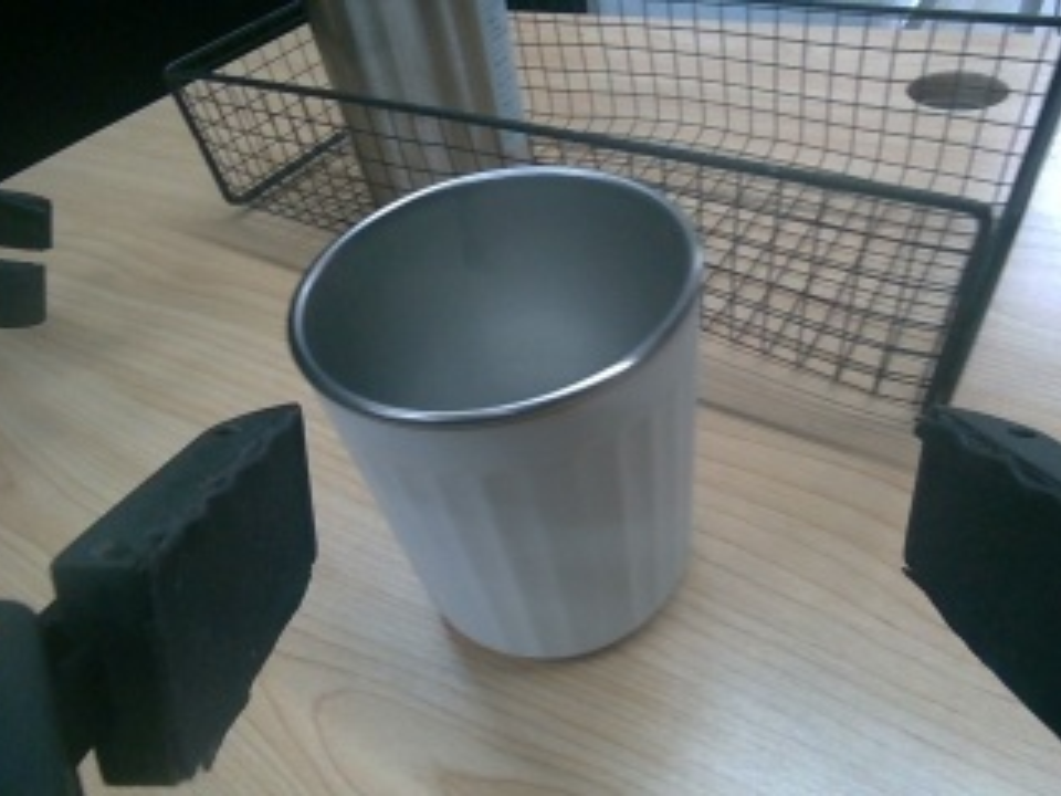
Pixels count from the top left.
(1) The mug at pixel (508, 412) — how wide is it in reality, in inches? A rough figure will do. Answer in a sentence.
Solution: The span of the mug at pixel (508, 412) from edge to edge is 3 inches.
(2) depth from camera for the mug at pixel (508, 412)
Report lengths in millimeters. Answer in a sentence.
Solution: From the lens, the mug at pixel (508, 412) is about 120 millimeters away.
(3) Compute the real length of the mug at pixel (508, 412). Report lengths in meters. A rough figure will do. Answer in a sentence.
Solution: The overall length of the mug at pixel (508, 412) works out to 0.12 meters.
